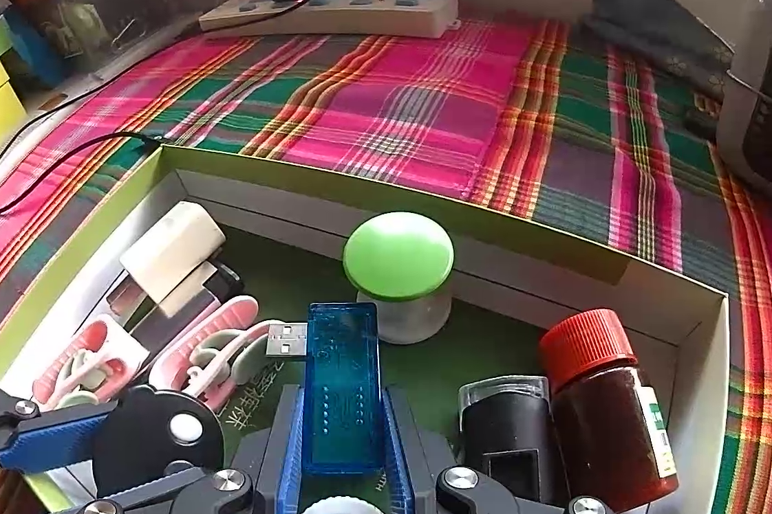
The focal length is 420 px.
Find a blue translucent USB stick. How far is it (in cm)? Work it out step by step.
Position in the image: (342, 396)
Endpoints: (304, 388), (380, 388)
Apparent size = 380 - 304 = 76 px
True size ≈ 2.2 cm
Depth = focal length · true size / apparent size = 420 · 2.2 / 76 = 12.2 cm
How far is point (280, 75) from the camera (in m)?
0.284
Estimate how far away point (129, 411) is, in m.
0.108
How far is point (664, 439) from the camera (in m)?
0.081
